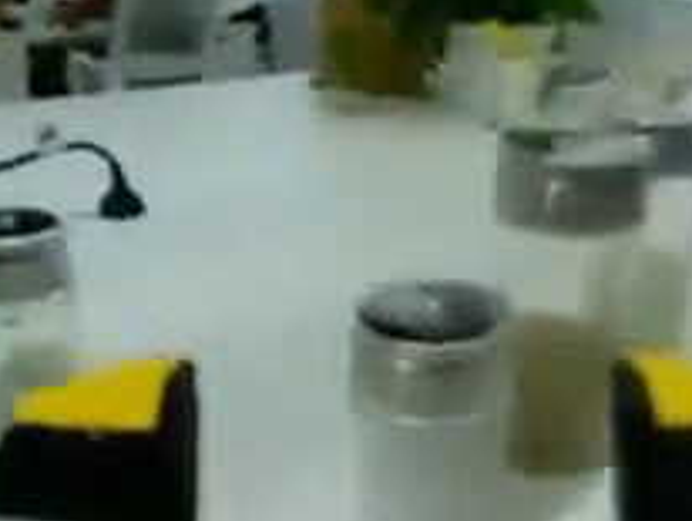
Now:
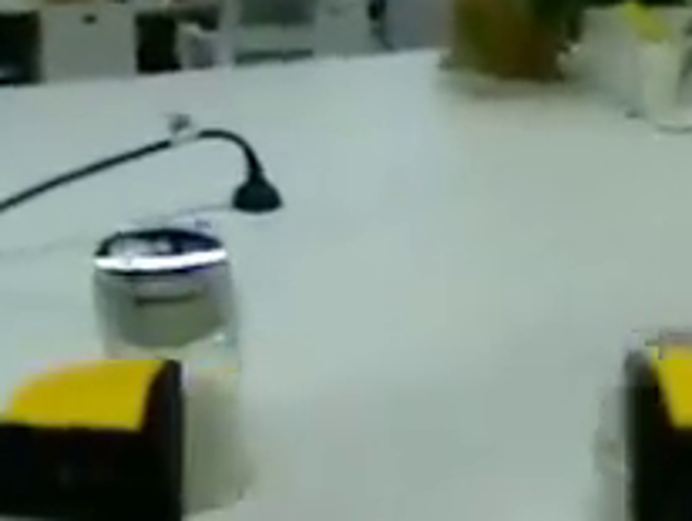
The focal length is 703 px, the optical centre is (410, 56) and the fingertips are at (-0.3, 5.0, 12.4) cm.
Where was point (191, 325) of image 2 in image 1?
[30, 283]
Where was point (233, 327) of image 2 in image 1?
[72, 292]
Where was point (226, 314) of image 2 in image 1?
[65, 279]
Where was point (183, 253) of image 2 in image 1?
[27, 230]
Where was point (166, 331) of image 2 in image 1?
[9, 286]
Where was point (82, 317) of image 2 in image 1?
out of view
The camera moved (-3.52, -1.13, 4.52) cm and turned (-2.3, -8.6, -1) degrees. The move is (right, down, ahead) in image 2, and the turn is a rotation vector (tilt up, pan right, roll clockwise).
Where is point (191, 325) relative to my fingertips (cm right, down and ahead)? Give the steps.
In image 1: (30, 283)
Lens distortion: too large to triangulate
Depth ≈ 19.0 cm
Right of the camera ≈ -6.5 cm
Down from the camera ≈ 8.0 cm
Offset = (right, down, depth) − fingertips = (-6.5, 8.0, 19.0) − (-0.3, 5.0, 12.4) = (-6.2, 3.0, 6.6) cm
Between the fingers? no
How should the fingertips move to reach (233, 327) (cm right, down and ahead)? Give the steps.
In image 1: (72, 292)
Lens distortion: too large to triangulate
Depth ≈ 20.4 cm
Right of the camera ≈ -5.6 cm
Down from the camera ≈ 8.5 cm
Offset = (right, down, depth) − fingertips = (-5.6, 8.5, 20.4) − (-0.3, 5.0, 12.4) = (-5.3, 3.5, 8.0) cm
Between the fingers? no
